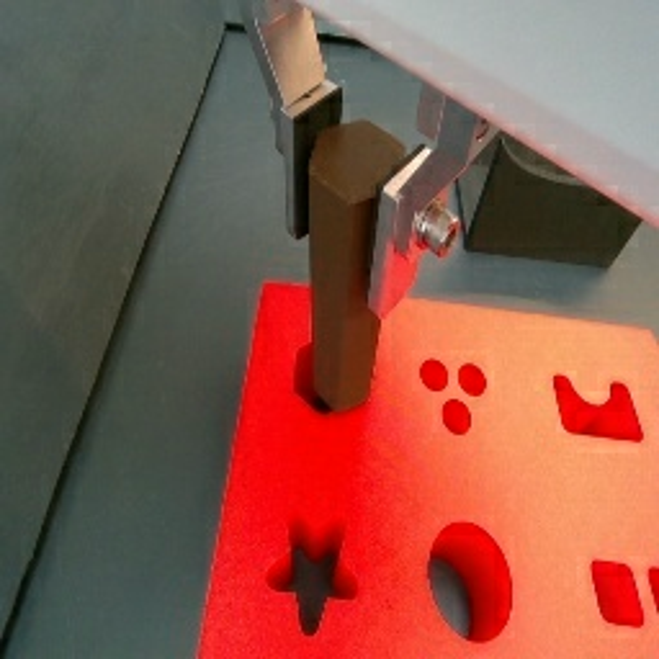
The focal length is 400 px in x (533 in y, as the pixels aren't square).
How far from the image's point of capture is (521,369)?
21.6 centimetres

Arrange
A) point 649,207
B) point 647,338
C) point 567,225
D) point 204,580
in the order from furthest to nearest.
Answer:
point 567,225
point 647,338
point 204,580
point 649,207

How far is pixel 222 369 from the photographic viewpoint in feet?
0.87

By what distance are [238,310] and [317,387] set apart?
0.11 m

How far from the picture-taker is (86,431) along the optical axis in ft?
0.80

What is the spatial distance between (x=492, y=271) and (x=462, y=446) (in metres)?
0.16

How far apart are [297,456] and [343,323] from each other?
0.06m

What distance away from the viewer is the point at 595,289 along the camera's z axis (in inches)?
12.23

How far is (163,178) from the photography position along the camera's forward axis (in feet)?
1.08

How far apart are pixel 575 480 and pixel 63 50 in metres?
0.37

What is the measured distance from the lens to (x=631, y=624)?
0.17m

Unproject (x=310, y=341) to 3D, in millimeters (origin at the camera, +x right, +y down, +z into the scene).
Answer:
(-6, 4, 219)

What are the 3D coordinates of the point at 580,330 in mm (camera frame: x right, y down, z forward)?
(148, -1, 229)

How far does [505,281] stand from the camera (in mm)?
310

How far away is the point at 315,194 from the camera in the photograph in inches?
5.10

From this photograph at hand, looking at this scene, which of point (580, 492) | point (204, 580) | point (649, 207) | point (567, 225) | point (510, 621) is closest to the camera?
point (649, 207)

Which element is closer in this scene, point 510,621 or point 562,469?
point 510,621

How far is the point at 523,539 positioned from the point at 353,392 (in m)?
0.09

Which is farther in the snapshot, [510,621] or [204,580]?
[204,580]

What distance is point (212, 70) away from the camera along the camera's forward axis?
0.42 m

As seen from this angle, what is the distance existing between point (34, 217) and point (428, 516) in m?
0.26

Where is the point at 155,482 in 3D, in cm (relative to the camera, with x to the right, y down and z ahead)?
(-9.5, 6.5, 23.0)

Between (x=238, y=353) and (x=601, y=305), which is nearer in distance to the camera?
(x=238, y=353)
